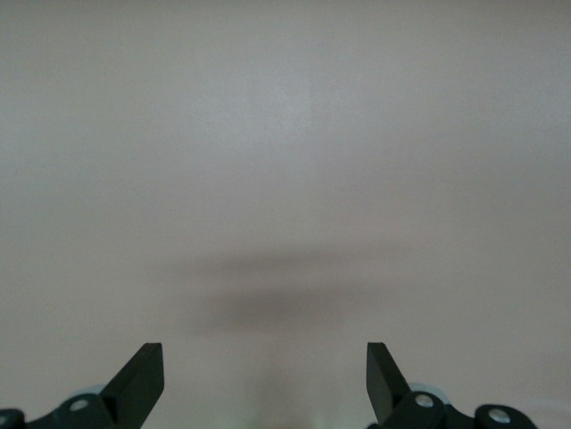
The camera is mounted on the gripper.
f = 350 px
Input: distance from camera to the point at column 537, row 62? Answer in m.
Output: 0.561m
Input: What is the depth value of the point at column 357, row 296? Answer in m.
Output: 0.626m
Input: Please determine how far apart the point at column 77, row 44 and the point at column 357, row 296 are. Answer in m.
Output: 0.632m
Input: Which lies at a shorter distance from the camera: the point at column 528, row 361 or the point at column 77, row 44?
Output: the point at column 77, row 44
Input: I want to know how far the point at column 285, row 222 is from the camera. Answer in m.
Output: 0.600m
